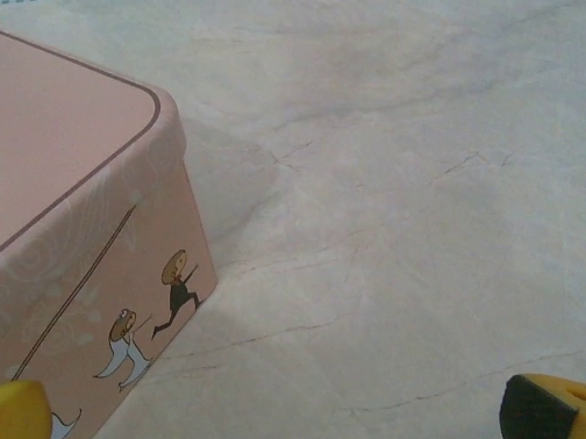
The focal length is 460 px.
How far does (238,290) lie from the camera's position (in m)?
0.183

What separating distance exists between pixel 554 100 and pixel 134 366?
0.819 ft

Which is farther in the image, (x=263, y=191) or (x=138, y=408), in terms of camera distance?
(x=263, y=191)

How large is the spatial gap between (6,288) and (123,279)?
0.125 feet

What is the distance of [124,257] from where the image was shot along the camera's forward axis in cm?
12.5

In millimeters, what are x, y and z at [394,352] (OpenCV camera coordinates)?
(36, 48, 165)

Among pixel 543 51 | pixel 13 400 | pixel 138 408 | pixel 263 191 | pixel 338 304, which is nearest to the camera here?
pixel 13 400

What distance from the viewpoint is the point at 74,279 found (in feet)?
0.362

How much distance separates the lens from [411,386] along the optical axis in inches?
6.18

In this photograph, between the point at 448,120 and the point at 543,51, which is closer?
the point at 448,120

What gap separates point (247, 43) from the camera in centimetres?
30.5

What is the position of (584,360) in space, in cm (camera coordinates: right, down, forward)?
(10.1, 4.9, 16.2)

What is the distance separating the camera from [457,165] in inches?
8.86

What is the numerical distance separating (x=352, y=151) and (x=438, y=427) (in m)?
0.134

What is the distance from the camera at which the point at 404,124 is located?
0.246m

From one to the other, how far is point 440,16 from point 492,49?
0.049 meters

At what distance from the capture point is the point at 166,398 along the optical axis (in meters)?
0.155

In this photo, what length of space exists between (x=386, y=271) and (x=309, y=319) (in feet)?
0.126

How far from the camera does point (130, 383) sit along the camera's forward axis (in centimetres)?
15.4

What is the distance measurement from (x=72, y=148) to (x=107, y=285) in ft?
0.125

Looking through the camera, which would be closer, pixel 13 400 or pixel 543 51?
pixel 13 400

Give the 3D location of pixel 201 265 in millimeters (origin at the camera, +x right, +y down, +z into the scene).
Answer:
(-34, 17, 166)

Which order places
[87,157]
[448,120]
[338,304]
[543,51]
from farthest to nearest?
1. [543,51]
2. [448,120]
3. [338,304]
4. [87,157]
